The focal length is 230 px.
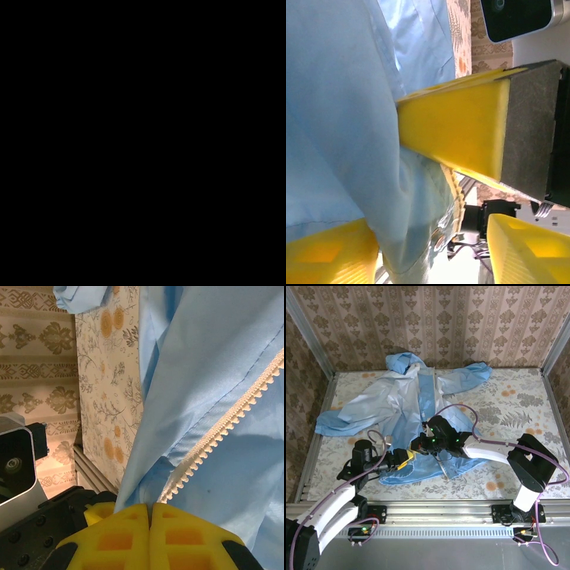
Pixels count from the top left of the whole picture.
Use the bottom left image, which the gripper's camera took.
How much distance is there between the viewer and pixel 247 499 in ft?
0.526

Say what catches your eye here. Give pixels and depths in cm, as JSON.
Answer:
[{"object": "zipper strip", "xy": [240, 410], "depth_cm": 10.3}]

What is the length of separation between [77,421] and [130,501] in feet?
1.719

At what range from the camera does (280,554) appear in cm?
16.1

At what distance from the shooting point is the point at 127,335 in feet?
0.984

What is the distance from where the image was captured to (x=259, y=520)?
16.6 cm

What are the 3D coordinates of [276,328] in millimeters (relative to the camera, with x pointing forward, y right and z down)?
(95, 57, -42)

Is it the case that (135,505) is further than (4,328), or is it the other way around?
(4,328)

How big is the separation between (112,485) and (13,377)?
0.316 meters

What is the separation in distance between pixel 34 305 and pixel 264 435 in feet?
1.697

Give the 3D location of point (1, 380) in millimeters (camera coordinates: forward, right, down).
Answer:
(487, -297, -99)

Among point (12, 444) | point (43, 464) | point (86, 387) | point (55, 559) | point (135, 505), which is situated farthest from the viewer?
point (43, 464)

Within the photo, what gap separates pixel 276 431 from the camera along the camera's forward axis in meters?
0.149

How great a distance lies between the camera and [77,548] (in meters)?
0.062

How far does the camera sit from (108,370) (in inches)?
14.33

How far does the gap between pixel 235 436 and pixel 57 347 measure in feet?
1.596

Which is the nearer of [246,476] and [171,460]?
[171,460]

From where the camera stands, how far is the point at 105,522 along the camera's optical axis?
0.248ft
